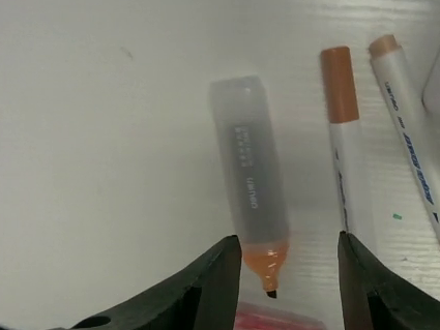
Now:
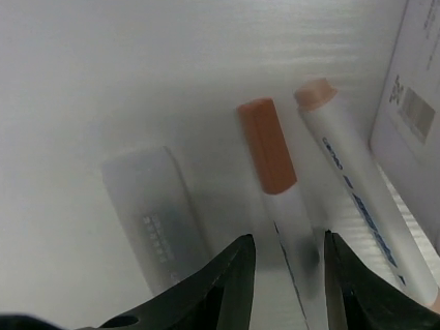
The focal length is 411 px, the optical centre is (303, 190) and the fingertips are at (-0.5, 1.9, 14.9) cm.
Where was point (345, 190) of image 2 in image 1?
[397, 130]
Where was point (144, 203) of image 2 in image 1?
[236, 122]
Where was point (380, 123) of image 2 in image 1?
[435, 74]
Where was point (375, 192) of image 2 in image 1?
[422, 133]
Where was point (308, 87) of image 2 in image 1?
[379, 40]
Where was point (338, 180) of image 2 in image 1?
[392, 120]
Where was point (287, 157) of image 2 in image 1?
[353, 96]
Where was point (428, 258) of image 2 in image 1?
out of view
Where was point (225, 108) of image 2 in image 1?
[311, 51]
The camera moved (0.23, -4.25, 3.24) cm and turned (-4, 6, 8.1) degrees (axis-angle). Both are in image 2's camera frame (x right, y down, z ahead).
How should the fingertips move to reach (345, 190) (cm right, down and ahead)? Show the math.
Match in image 1: (397, 130)
Lens distortion: small
With the camera's turn undone = (397, 130) rotated by (4, -6, -8.1) degrees = (342, 92)
Shift in y = 92 - 190 = -98 px
Pixels from centre = 92 - 190 = -98 px
Depth = (focal length * move down - pixels from centre * move ahead) / shift = (411 * (-4.25) - (-98) * 3.24) / (-98) = (-1746.75 - (-317.52)) / (-98) = -1429.23 / (-98) = 14.6 cm
Right of the camera = (x - centre x) * depth / focal length = (345 - 303) * 14.6 / 411 = 1.5 cm
Down from the camera = (y - centre y) * depth / focal length = (190 - 190) * 14.6 / 411 = 0.0 cm
From the fingertips = (right, down, depth) - fingertips = (1.5, 0.0, 14.6) - (-0.5, 1.9, 14.9) = (2.0, -1.9, -0.3) cm
If I closed now, would that point be between the fingertips? maybe
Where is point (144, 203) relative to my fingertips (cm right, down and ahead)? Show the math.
Match in image 1: (236, 122)
Lens distortion: small
With the camera's turn undone = (236, 122) rotated by (4, -6, -8.1) degrees = (178, 104)
Shift in y = 104 - 203 = -99 px
Pixels from centre = 104 - 190 = -86 px
Depth = (focal length * move down - pixels from centre * move ahead) / shift = (411 * (-4.25) - (-86) * 3.24) / (-99) = (-1746.75 - (-278.64)) / (-99) = -1468.11 / (-99) = 14.8 cm
Right of the camera = (x - centre x) * depth / focal length = (144 - 303) * 14.8 / 411 = -5.7 cm
Down from the camera = (y - centre y) * depth / focal length = (203 - 190) * 14.8 / 411 = 0.5 cm
From the fingertips = (right, down, depth) - fingertips = (-5.7, 0.5, 14.8) - (-0.5, 1.9, 14.9) = (-5.2, -1.4, -0.1) cm
If I closed now, would that point be between the fingertips? no
